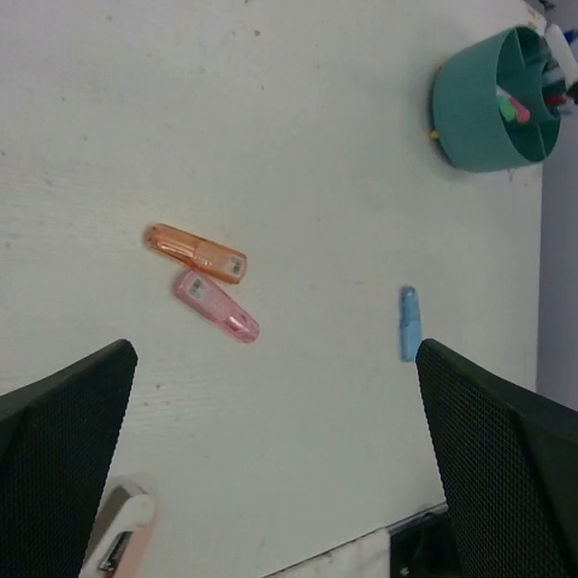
Q1. how big is the orange highlighter at (x=205, y=255) lengthwise
Give it in centimetres. Return JSON.
A1. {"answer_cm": 8.3}

Q2. will need to grip the orange highlighter at (x=205, y=255), how wide is it
Give it in centimetres. Return JSON.
A2. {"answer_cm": 2.5}

Q3. The pink highlighter at (x=196, y=288) width, in centimetres? Return JSON.
A3. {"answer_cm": 2.5}

Q4. distance from camera to the orange highlighter at (x=205, y=255), in centimetres? Return JSON.
A4. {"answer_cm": 37.1}

Q5. The pink highlighter at (x=196, y=288) vs the teal container, which is nearer the lens? Return JSON.
A5. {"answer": "pink highlighter"}

